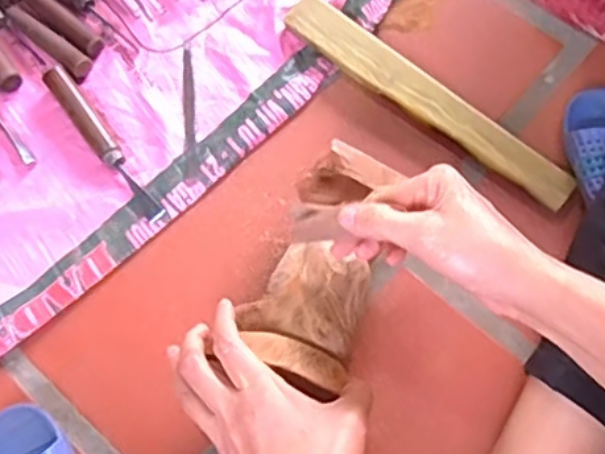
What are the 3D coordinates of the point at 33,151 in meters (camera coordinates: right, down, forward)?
(-0.228, -0.065, 0.648)

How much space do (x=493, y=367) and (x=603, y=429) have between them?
0.11 meters

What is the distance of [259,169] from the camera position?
621 millimetres

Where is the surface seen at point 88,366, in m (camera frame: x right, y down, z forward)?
(-0.162, 0.105, 0.588)

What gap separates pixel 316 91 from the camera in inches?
25.12

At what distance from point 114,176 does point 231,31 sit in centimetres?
16.8

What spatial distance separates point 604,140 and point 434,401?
23.9cm

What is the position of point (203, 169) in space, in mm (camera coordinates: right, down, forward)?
(-82, -48, 628)

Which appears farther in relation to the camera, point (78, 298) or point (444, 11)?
point (444, 11)

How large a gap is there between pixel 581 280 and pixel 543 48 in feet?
0.99

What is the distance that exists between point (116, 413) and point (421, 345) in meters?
0.23

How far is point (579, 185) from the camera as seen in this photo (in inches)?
22.54

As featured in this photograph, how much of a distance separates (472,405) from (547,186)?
18.0 cm

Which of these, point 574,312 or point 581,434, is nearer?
point 574,312

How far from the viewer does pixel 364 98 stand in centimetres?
64.5

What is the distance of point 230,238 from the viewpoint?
0.61 metres

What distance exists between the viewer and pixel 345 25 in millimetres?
645

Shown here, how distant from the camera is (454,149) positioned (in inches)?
24.18

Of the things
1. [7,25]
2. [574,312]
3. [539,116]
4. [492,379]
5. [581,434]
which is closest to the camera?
[574,312]

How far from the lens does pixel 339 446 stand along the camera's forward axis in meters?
0.43

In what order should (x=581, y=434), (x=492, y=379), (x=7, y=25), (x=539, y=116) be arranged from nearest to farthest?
(x=581, y=434) → (x=492, y=379) → (x=539, y=116) → (x=7, y=25)

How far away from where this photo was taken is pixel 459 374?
55.4cm

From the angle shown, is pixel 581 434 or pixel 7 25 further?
pixel 7 25
